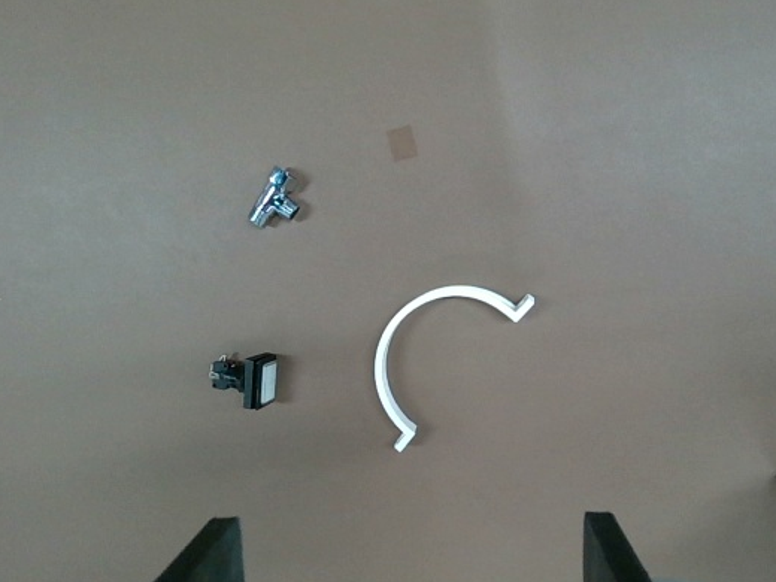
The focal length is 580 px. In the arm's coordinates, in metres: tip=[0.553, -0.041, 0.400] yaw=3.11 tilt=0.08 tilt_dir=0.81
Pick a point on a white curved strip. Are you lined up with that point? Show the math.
White curved strip: pixel (512, 309)
Spot straight below the gripper: (464, 309)
Gap right in the image ~ 0.046 m
Gap up in the image ~ 0.002 m
Image right, in the arm's axes = (cos(yaw), sin(yaw)) = (cos(3.11), sin(3.11)) = (-1.000, 0.032)
Image up, in the arm's axes = (-sin(yaw), cos(yaw)) = (-0.032, -1.000)
Move = gap right * image right + gap up * image up = 0.046 * (-1.000, 0.032) + 0.002 * (-0.032, -1.000) = (-0.046, -0.001) m
Target = tip + move = (0.553, -0.041) + (-0.046, -0.001) = (0.507, -0.042) m
Distance to move = sqrt((-0.046)**2 + (-0.001)**2) = 0.046 m
Lined up (within 0.02 m)? 0.046 >= 0.02, so no
